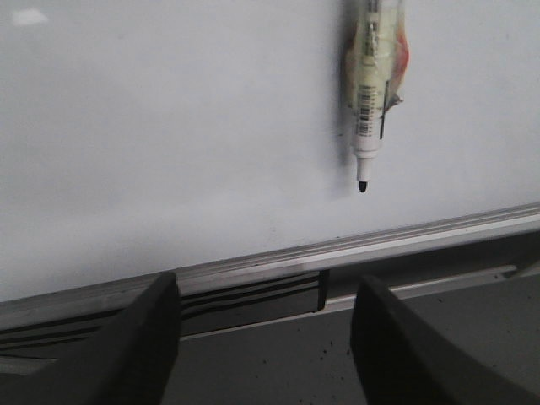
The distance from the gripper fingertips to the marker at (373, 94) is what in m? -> about 0.109m
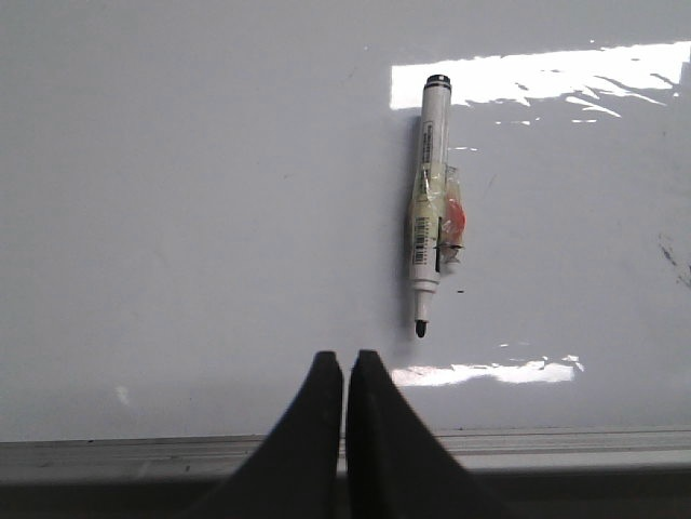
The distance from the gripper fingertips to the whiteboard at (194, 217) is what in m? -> about 0.189m
